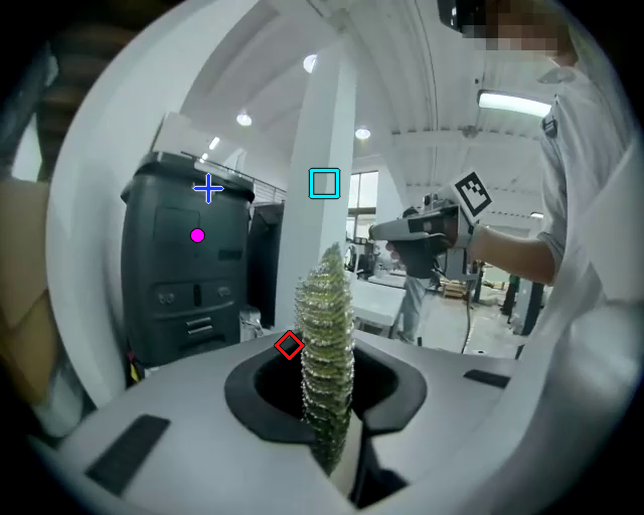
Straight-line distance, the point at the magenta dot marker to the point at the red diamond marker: 62cm.
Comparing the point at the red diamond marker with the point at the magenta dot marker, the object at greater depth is the point at the magenta dot marker.
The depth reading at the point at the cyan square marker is 59cm.
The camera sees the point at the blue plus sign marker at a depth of 49cm.
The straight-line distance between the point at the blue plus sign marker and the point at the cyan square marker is 47cm.
